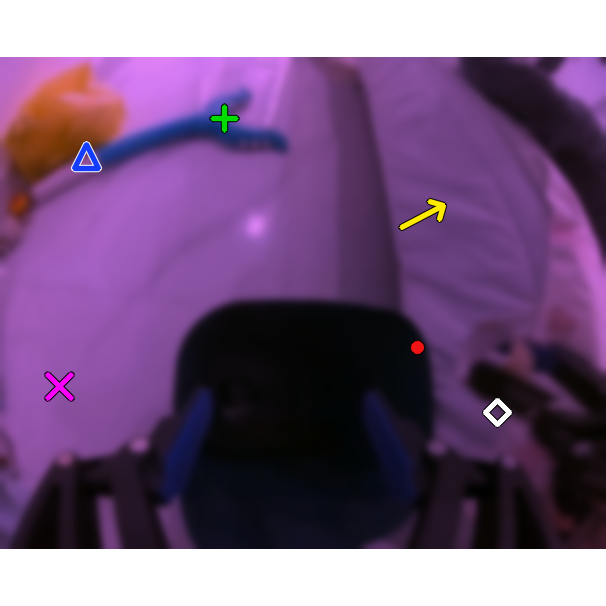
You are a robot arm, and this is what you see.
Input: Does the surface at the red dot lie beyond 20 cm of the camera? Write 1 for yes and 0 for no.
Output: 1
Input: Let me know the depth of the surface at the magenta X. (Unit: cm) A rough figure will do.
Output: Around 32 cm
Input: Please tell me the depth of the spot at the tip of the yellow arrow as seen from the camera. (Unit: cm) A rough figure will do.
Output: Around 30 cm
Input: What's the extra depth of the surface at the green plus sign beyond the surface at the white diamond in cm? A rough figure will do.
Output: Around 35 cm
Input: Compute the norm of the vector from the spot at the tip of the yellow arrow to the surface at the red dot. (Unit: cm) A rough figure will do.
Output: Around 19 cm
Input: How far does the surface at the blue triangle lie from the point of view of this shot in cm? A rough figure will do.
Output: Around 39 cm
